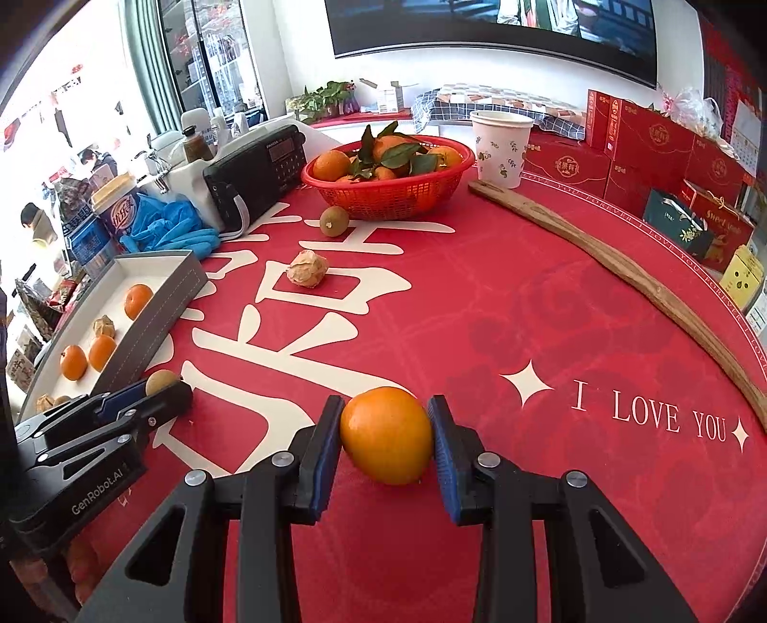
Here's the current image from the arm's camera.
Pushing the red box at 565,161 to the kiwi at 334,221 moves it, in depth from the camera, closer
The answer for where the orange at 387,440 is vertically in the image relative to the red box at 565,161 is down.
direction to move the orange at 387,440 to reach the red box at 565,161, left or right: right
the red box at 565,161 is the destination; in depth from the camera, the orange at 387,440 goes farther
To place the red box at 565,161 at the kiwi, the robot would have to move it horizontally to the left in the image.
